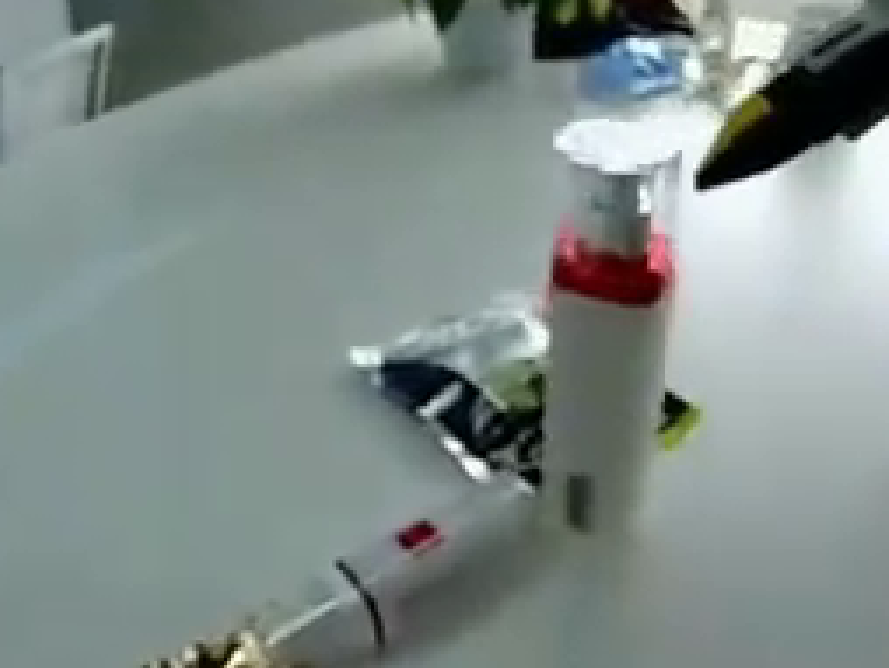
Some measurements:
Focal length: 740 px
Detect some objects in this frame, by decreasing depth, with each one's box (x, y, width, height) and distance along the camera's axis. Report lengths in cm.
1. blue plastic packet: [578, 35, 112, 73]; 82.2 cm
2. white bottle: [542, 154, 134, 381]; 21.4 cm

